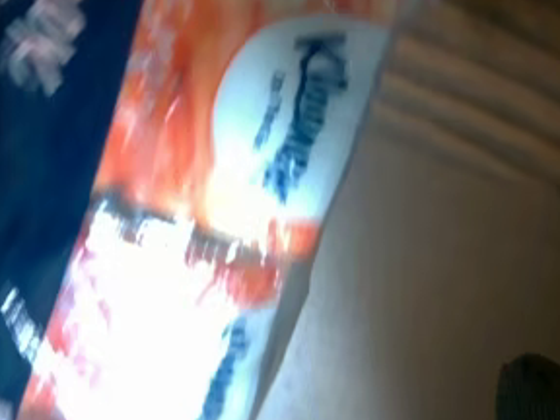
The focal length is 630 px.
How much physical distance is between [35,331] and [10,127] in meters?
0.043

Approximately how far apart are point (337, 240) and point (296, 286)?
0.058 m

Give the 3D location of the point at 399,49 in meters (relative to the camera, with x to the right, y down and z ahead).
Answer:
(0.029, -0.041, 0.163)

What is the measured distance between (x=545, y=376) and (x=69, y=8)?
0.088 m

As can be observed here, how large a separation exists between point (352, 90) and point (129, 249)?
50mm

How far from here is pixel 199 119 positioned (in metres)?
0.108

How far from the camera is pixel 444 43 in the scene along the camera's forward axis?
163mm

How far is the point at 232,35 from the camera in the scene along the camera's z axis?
102 millimetres

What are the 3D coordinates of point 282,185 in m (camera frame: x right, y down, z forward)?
(0.000, -0.004, 0.114)

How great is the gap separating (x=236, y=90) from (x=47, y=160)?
3.7 cm

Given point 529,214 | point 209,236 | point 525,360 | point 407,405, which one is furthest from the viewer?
point 407,405

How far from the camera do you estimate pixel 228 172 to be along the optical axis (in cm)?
11.2

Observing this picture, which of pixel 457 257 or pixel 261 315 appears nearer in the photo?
pixel 261 315

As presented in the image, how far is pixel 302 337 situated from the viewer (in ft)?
0.657

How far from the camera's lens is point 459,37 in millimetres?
162

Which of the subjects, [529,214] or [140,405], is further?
[529,214]

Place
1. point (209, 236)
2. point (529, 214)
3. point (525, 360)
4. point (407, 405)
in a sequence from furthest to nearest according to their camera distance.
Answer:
point (407, 405) → point (529, 214) → point (209, 236) → point (525, 360)

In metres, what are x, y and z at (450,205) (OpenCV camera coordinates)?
(0.046, -0.002, 0.182)

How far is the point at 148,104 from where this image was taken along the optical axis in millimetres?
107

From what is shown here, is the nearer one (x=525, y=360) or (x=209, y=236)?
(x=525, y=360)

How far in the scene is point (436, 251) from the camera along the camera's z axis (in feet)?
0.620

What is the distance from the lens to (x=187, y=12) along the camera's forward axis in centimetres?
10.0
